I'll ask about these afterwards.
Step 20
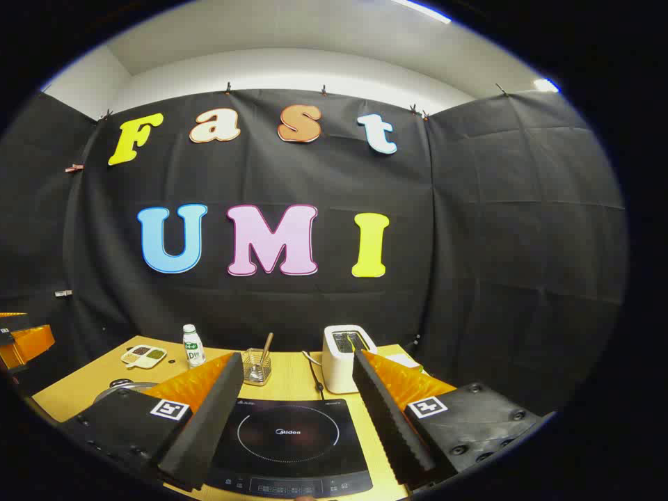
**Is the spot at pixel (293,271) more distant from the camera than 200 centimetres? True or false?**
False

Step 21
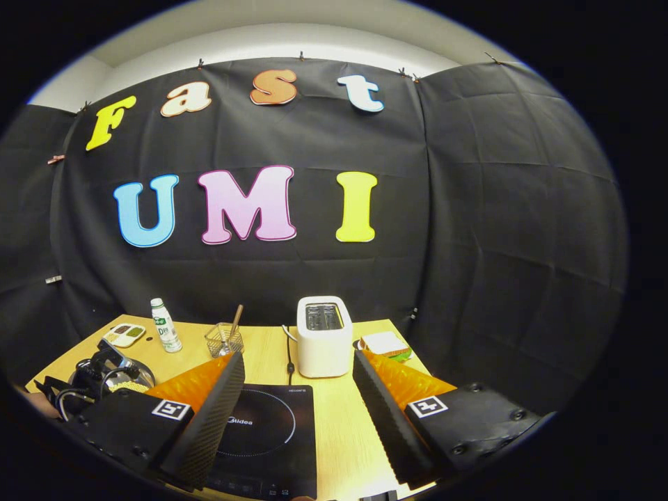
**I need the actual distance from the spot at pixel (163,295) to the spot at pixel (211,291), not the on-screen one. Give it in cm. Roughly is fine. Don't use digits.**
Twenty-four centimetres

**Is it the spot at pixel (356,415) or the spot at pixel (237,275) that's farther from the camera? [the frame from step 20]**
The spot at pixel (237,275)

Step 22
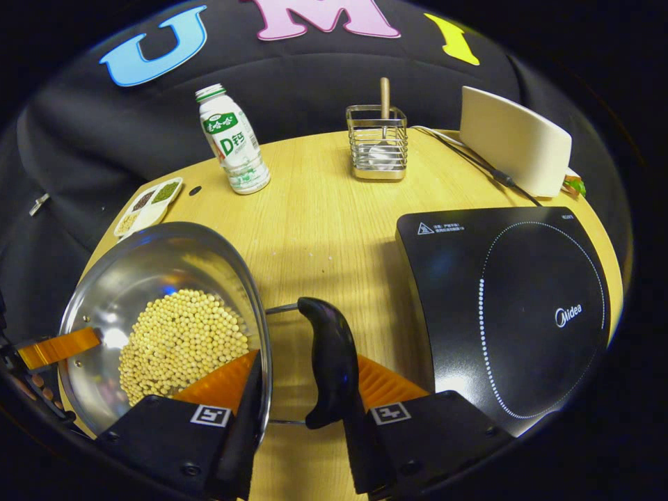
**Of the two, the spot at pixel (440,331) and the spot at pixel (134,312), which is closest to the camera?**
The spot at pixel (440,331)

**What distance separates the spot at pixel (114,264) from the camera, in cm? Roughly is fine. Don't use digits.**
Sixteen centimetres

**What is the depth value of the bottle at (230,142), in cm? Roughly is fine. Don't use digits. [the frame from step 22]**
Twenty-four centimetres

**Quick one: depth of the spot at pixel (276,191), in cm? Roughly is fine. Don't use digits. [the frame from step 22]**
Thirty-one centimetres

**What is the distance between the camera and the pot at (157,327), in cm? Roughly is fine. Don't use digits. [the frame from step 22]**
Seventeen centimetres

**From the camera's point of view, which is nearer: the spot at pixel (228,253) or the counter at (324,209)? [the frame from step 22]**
The spot at pixel (228,253)

